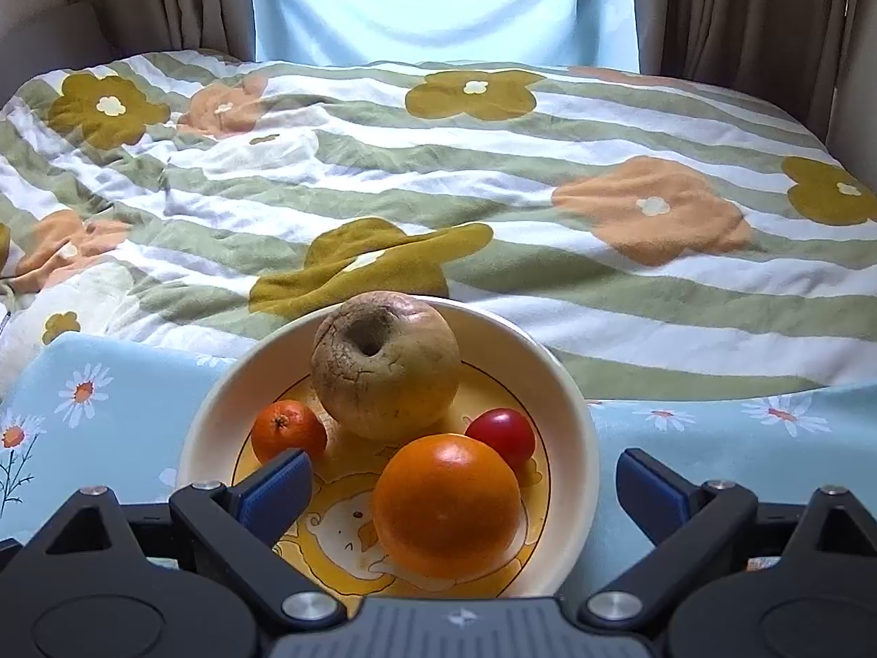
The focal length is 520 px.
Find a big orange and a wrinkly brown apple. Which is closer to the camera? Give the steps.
Big orange: at (445, 504), depth ≈ 18.7 cm
Wrinkly brown apple: at (386, 363), depth ≈ 22.2 cm
Depths: 18.7 < 22.2
Closer: big orange
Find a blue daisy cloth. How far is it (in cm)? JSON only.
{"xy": [766, 412], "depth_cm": 27.9}
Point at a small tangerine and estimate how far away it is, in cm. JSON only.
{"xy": [288, 430], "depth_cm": 23.5}
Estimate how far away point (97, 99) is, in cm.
90.7
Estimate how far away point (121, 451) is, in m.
0.27
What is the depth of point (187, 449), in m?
0.23
